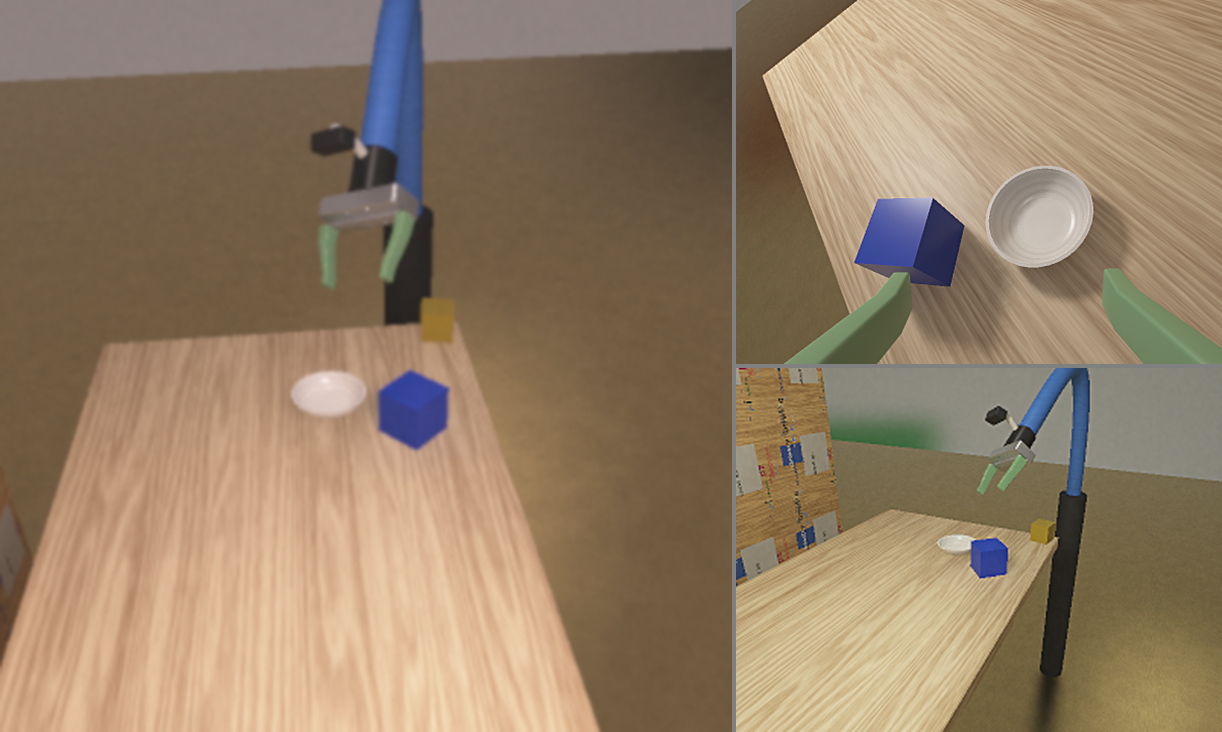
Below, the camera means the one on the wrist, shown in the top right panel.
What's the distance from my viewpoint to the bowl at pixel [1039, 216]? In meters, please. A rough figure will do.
Roughly 0.31 meters.
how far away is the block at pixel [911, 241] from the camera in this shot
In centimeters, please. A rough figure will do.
Roughly 28 centimeters.
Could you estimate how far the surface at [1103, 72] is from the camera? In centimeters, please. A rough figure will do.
Roughly 36 centimeters.
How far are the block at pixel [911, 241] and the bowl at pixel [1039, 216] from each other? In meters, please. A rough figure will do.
Roughly 0.11 meters.
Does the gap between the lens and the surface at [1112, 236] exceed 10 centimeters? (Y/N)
Y.
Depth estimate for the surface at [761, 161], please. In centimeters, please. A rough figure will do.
Roughly 202 centimeters.
